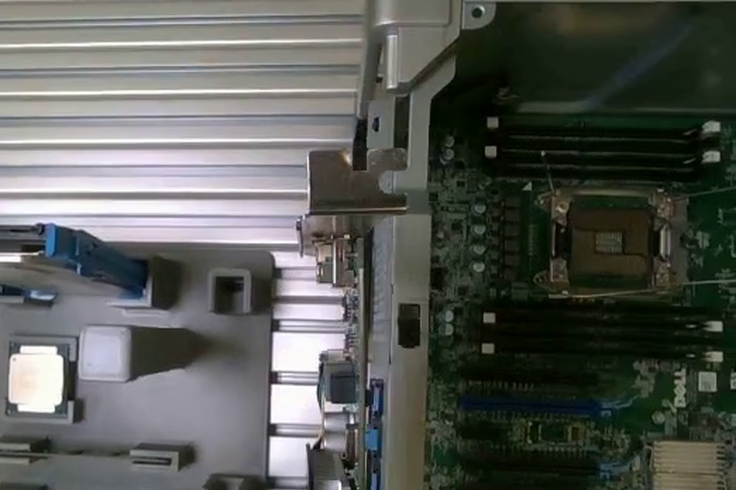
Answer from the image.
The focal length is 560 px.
Question: What width must the gripper clear to close on the CPU socket @ (614, 238)? Report lengths in cm. No need to be exact. Format: JSON
Answer: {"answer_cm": 9}

Question: For this image, determine the depth of the CPU socket @ (614, 238). Report lengths in cm. No need to be exact. Format: JSON
Answer: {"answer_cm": 39}

